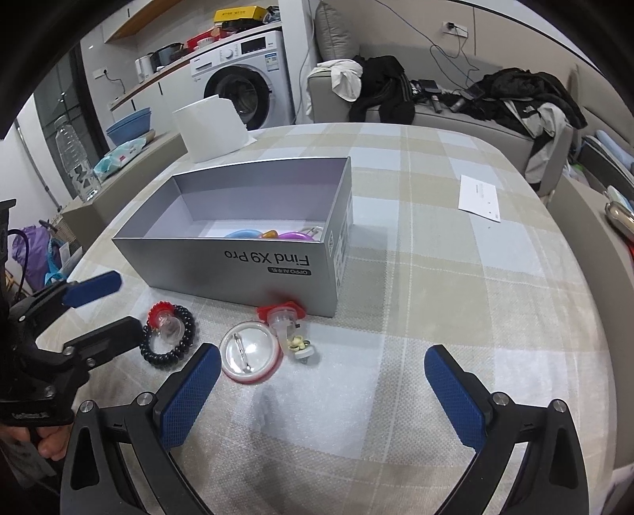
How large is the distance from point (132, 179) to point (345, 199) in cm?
50.9

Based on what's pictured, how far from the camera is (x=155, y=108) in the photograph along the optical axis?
1.185 metres

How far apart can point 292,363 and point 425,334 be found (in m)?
0.083

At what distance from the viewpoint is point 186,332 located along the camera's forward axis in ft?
0.486

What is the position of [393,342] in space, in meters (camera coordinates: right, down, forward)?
(0.042, 0.040, 0.140)

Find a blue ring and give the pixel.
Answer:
[244,234]

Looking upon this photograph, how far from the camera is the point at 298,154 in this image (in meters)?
0.339

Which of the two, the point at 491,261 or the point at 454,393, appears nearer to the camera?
the point at 454,393

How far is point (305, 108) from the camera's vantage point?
1.107 m

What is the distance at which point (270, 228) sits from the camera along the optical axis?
22.1cm

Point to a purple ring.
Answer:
(295,237)

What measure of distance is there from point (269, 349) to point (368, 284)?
0.080 meters

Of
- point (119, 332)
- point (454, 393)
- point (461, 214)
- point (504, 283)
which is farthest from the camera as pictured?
point (461, 214)

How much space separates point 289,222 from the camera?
22.1 centimetres

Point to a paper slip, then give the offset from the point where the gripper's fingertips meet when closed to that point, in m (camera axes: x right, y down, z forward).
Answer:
(480,198), offset (0.176, -0.123, 0.098)

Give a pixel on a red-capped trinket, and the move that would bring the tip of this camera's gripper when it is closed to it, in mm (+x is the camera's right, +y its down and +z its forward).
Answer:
(283,317), offset (-25, -11, 14)

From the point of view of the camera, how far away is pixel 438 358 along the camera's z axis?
9.2 cm

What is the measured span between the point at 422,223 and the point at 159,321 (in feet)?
0.756

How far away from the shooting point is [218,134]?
0.367 meters

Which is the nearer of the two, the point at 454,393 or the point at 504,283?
the point at 454,393

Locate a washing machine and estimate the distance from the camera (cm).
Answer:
[242, 87], 105.5 cm

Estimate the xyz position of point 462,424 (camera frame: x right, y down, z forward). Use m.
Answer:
(0.049, 0.053, 0.064)

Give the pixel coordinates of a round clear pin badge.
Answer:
(252, 357)
